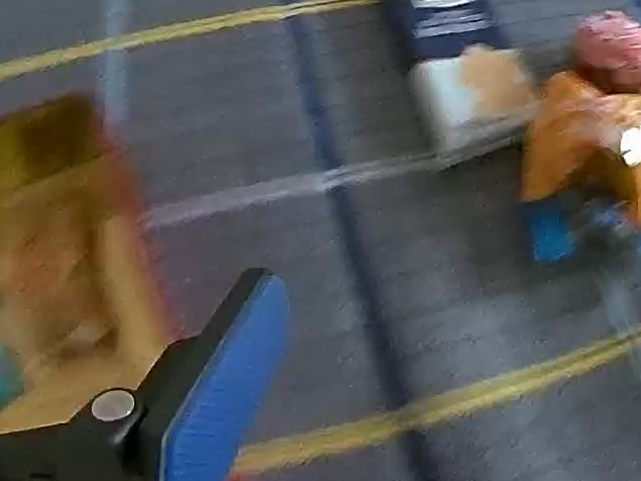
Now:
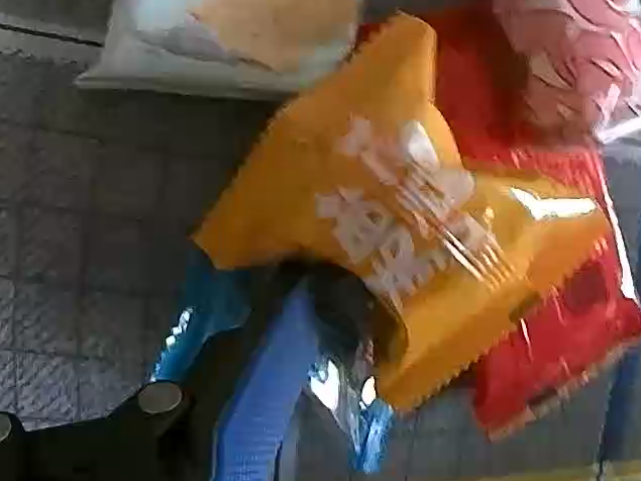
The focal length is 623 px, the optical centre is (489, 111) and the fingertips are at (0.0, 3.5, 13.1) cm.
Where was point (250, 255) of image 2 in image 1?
[553, 181]
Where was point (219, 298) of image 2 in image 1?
[547, 217]
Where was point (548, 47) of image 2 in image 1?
[612, 54]
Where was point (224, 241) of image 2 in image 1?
[537, 185]
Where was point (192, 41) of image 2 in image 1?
[479, 121]
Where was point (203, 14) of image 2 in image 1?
[476, 112]
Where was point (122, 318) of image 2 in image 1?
[503, 266]
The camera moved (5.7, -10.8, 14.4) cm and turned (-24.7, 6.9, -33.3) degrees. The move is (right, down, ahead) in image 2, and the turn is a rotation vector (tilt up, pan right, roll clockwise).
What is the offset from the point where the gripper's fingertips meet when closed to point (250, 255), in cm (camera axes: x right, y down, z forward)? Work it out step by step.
Same point in image 1: (553, 181)
Lens distortion: large, but it has little effect on this depth
With the camera's turn undone = (553, 181) rotated by (24.7, -6.9, 33.3) degrees = (510, -76)
Shift in y = -76 − 255 = -331 px
Pixels from centre = -76 − 111 = -187 px
Depth = (focal length × move down − pixels from centre × move ahead) ÷ shift = (623 × (-10.8) − (-187) × 14.4) ÷ (-331) = (-6728.4 − (-2692.8)) ÷ (-331) = -4035.6 ÷ (-331) = 12.2 cm
Right of the camera ≈ -5.0 cm
Down from the camera ≈ 3.0 cm
Offset = (right, down, depth) − fingertips = (-5.0, 3.0, 12.2) − (0.0, 3.5, 13.1) = (-5.0, -0.5, -0.9) cm
Would the fingertips close on that exact spot? no
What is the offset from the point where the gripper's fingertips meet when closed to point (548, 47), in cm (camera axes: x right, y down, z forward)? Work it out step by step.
Same point in image 1: (612, 54)
Lens distortion: small
With the camera's turn undone = (612, 54) rotated by (24.7, -6.9, 33.3) degrees = (642, -158)
Shift in y = -158 − 47 = -205 px
Pixels from centre = -158 − 111 = -269 px
Depth = (focal length × move down − pixels from centre × move ahead) ÷ shift = (623 × (-10.8) − (-269) × 14.4) ÷ (-205) = (-6728.4 − (-3873.6)) ÷ (-205) = -2854.8 ÷ (-205) = 13.9 cm
Right of the camera = (x − centre x) × depth ÷ focal length = (548 − 489) × 13.9 ÷ 623 = 1.3 cm
Down from the camera = (y − centre y) × depth ÷ focal length = (47 − 111) × 13.9 ÷ 623 = -1.4 cm
Offset = (right, down, depth) − fingertips = (1.3, -1.4, 13.9) − (0.0, 3.5, 13.1) = (1.3, -4.9, 0.8) cm
Would the fingertips close on that exact spot? no
